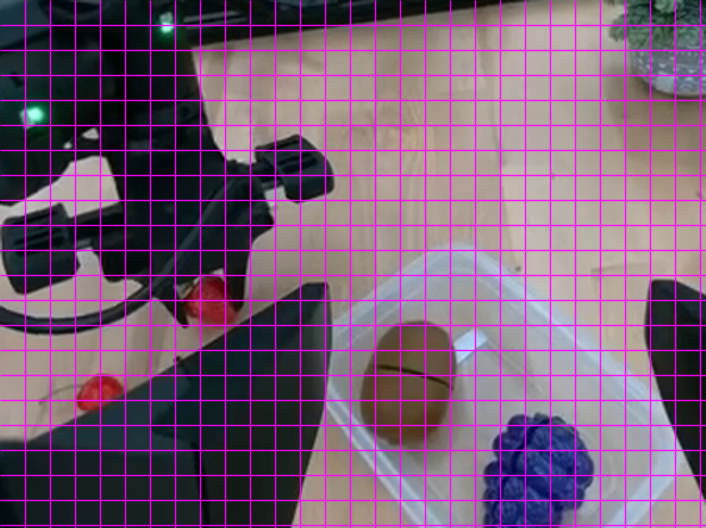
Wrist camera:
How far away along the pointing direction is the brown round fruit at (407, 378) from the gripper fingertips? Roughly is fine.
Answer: 19 cm
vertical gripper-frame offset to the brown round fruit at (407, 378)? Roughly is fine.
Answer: down 15 cm
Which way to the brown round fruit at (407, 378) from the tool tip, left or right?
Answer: left
